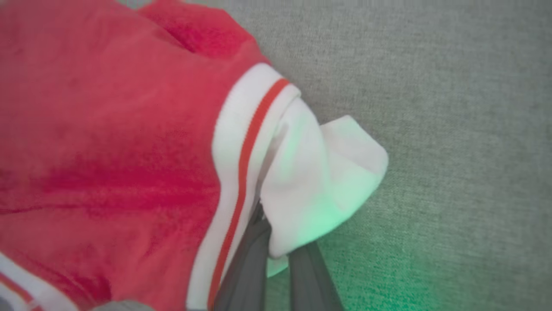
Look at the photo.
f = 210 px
The estimated distance from the surface at column 341, row 84 to the surface at column 489, row 214 is 8.6 cm.
Seen from the camera, the surface at column 489, row 214 lies at a depth of 8.7 cm.
In this image, the depth of the surface at column 395, row 154 is roughly 9.8 cm.
The camera sees the surface at column 490, row 141 at a depth of 9.3 cm.
Relative to the camera, the surface at column 503, row 228 sits at a depth of 8.5 cm.
The camera depth at the surface at column 409, row 255 is 8.8 cm.
